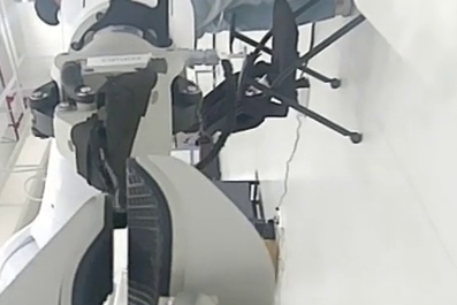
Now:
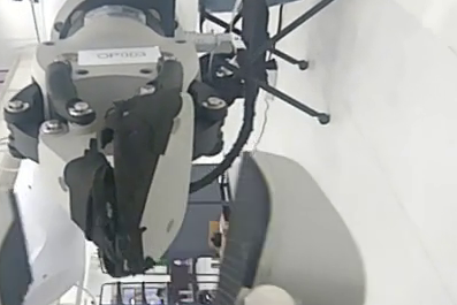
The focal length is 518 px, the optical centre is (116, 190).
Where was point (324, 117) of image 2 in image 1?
[356, 137]
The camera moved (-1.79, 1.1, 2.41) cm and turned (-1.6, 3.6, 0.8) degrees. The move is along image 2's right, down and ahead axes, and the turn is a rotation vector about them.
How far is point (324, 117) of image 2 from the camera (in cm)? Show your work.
Same point in image 1: (356, 137)
Lens distortion: small
With the camera's turn undone = (356, 137) rotated by (1.6, -3.6, -0.8) degrees = (317, 121)
Shift in x = 317 − 324 = -7 px, too small to triangulate
Depth by eye ≈ 249.9 cm
